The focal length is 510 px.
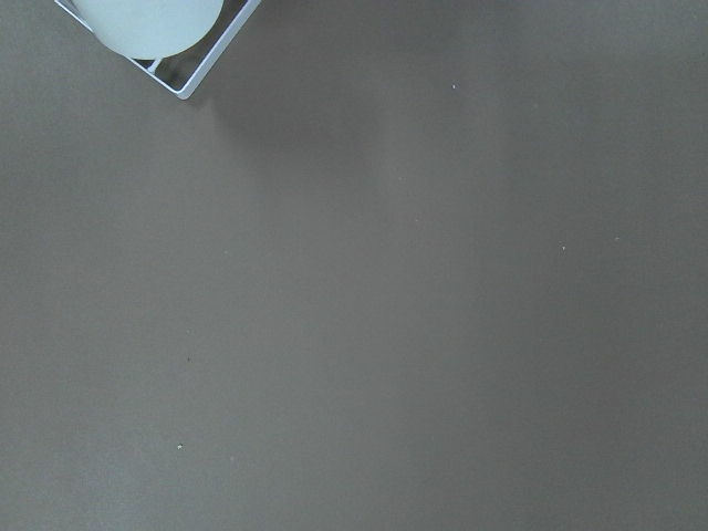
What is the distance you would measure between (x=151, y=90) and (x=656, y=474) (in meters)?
0.46

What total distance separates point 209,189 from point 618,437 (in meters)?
0.34

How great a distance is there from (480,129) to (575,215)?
9.2cm

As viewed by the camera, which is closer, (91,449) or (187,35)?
(187,35)

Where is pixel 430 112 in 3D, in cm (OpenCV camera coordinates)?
(5.4, -11.0, 36.2)

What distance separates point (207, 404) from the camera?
36.4cm

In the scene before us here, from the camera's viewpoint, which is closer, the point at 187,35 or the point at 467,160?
the point at 187,35

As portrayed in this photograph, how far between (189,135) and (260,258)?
9.8 centimetres

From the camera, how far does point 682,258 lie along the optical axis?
1.223ft

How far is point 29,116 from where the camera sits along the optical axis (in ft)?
1.15

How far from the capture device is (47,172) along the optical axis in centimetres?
35.3

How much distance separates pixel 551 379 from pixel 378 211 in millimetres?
174

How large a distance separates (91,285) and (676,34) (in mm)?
451

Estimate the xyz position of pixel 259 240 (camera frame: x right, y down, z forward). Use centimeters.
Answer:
(-6.7, -2.0, 36.1)

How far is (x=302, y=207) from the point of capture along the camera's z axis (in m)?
0.36

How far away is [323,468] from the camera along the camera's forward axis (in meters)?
0.37

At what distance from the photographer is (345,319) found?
36.5 cm

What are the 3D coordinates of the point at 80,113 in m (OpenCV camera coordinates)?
(-0.188, -0.107, 0.353)

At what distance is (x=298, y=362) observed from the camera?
0.36 meters

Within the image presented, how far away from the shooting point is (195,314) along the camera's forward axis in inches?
14.22
